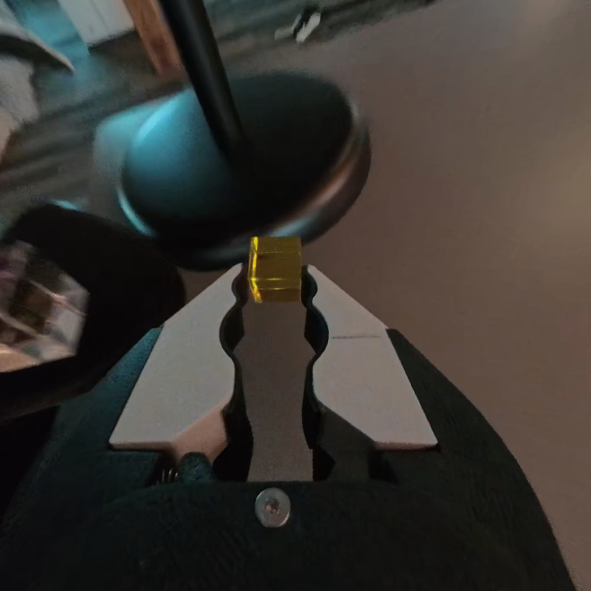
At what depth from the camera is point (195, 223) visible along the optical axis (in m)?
0.24

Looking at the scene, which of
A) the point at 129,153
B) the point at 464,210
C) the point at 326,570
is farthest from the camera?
the point at 129,153

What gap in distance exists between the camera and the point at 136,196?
269mm

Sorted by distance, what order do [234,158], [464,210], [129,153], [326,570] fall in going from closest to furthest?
[326,570], [464,210], [234,158], [129,153]

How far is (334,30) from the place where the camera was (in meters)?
2.11

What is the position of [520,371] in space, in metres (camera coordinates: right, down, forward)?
(0.127, 0.043, 0.183)

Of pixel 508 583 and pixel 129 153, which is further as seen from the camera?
pixel 129 153

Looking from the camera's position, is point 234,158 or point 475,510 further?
point 234,158

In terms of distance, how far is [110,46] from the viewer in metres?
2.68

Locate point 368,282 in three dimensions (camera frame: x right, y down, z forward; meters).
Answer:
(0.051, -0.010, 0.224)

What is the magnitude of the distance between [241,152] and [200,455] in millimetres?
259

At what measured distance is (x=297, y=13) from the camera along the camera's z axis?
233.3 cm

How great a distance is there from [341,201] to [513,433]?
18.4cm

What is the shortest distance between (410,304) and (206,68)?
22.2cm

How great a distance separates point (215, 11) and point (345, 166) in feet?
11.30

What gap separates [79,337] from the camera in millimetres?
137

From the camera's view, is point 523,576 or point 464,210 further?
point 464,210

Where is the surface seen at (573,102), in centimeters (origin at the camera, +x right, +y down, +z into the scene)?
(23.3, -16.2, 27.3)

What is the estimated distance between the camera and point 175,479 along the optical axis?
0.207 feet

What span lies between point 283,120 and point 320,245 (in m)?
0.13

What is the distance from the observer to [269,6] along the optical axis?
97.39 inches

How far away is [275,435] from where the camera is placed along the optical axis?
18.5 cm

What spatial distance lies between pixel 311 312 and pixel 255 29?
10.004 ft
